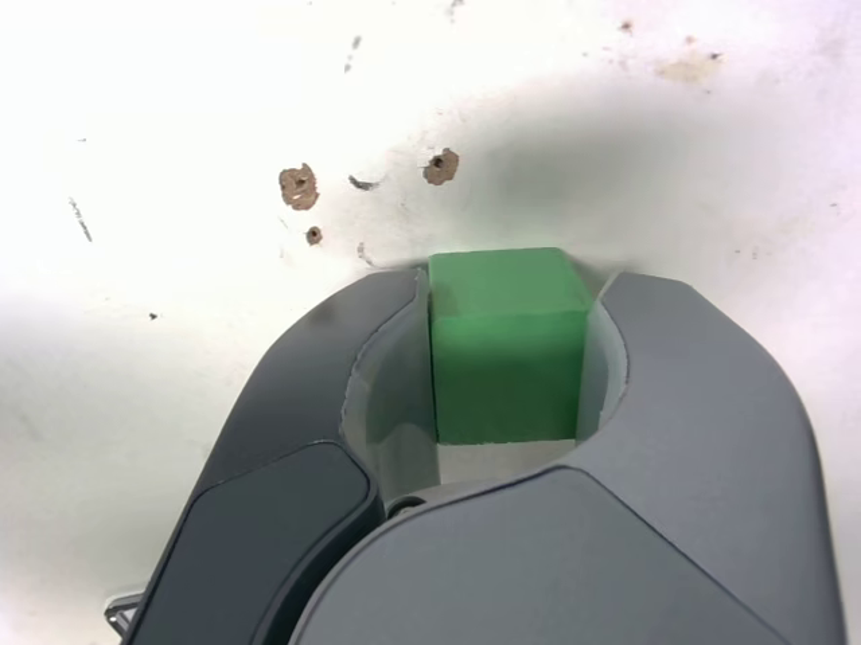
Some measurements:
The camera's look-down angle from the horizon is 61°.
